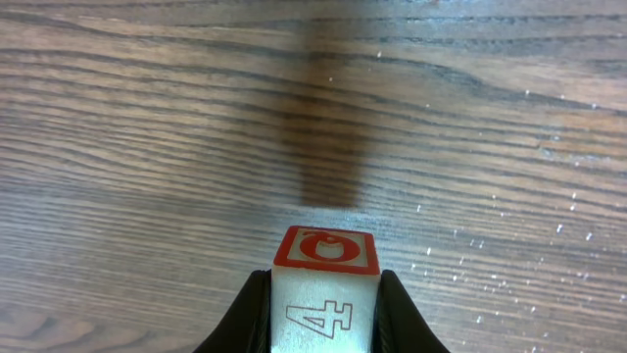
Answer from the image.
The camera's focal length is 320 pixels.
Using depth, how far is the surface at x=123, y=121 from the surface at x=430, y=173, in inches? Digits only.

5.1

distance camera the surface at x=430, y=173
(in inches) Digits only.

5.1

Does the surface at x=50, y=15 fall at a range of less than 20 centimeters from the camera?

Yes

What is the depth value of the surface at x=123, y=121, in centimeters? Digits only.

13.3

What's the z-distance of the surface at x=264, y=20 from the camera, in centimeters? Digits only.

11.3

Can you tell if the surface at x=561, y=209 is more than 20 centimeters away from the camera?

No

